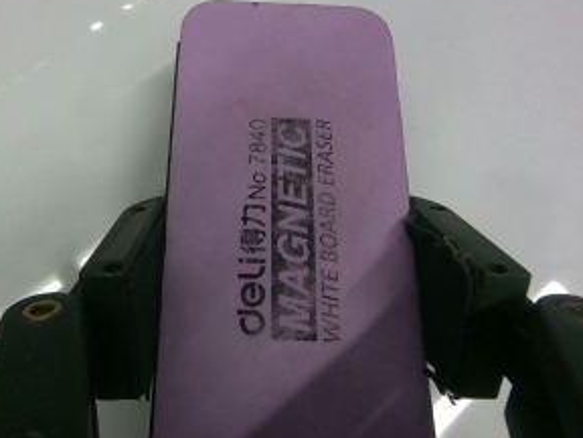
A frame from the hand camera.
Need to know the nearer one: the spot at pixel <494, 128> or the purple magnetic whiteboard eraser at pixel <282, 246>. The purple magnetic whiteboard eraser at pixel <282, 246>.
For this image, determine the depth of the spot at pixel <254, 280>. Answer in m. 0.078 m.
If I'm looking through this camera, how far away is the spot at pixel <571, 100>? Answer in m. 0.144 m.
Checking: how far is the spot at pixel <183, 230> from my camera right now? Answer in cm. 8.0 cm.
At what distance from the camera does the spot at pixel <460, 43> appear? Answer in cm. 14.6 cm.
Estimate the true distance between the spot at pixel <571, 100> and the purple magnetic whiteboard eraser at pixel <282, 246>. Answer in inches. 4.5 in.
